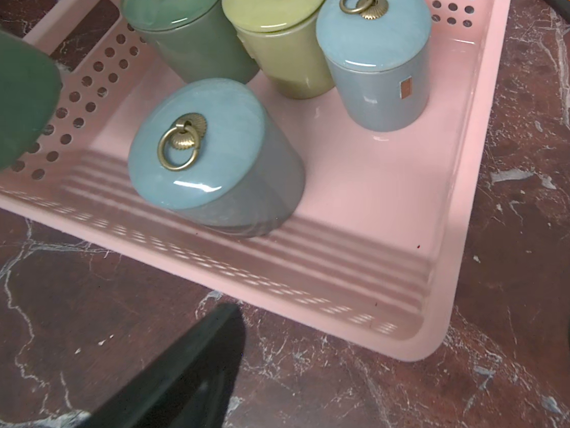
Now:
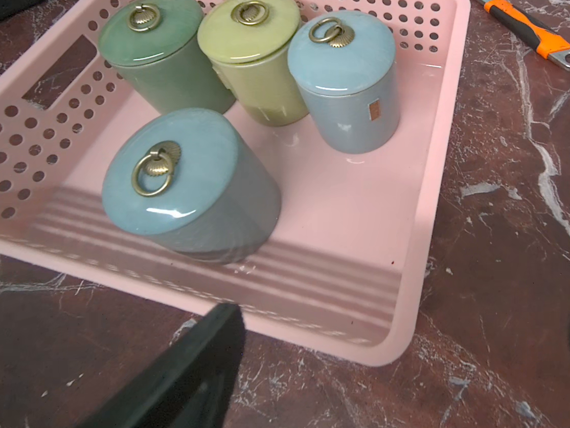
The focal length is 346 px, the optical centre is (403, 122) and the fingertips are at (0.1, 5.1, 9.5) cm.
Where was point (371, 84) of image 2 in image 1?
[405, 61]
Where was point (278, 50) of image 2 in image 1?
[306, 20]
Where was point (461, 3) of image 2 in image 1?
out of view
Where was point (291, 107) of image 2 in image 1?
[316, 80]
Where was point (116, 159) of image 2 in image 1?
[142, 129]
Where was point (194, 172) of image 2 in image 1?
[220, 147]
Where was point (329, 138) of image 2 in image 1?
[355, 114]
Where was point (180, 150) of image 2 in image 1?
[206, 124]
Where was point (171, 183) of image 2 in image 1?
[197, 157]
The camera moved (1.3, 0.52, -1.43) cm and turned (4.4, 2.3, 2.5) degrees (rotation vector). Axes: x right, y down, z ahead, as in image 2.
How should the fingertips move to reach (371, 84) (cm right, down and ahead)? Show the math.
Match in image 1: (405, 61)
Lens distortion: small
Without the rotation = (405, 61) rotated by (-4.4, -2.3, -2.5) degrees = (389, 88)
Disparity in x = 389 − 371 = 18 px
Pixels from centre = 389 − 403 = -14 px
Depth = (focal length × move right − pixels from centre × move ahead) / disparity = (346 × 1.3 − (-14) × (-1.43)) / 18 = (449.8 − 20.02) / 18 = 429.78 / 18 = 23.9 cm
Right of the camera = (x − centre x) × depth / focal length = (371 − 403) × 23.9 / 346 = -2.2 cm
Down from the camera = (y − centre y) × depth / focal length = (84 − 122) × 23.9 / 346 = -2.6 cm
Offset = (right, down, depth) − fingertips = (-2.2, -2.6, 23.9) − (0.1, 5.1, 9.5) = (-2.3, -7.7, 14.4) cm
Between the fingers? no
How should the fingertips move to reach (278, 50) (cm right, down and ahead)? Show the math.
Match in image 1: (306, 20)
Lens distortion: small
Without the rotation = (306, 20) rotated by (-4.4, -2.3, -2.5) degrees = (289, 52)
Disparity in x = 289 − 278 = 11 px
Pixels from centre = 289 − 403 = -114 px
Depth = (focal length × move right − pixels from centre × move ahead) / disparity = (346 × 1.3 − (-114) × (-1.43)) / 11 = (449.8 − 163.02) / 11 = 286.78 / 11 = 26.1 cm
Right of the camera ≈ -9.4 cm
Down from the camera ≈ -5.0 cm
Offset = (right, down, depth) − fingertips = (-9.4, -5.0, 26.1) − (0.1, 5.1, 9.5) = (-9.5, -10.1, 16.6) cm
Between the fingers? no
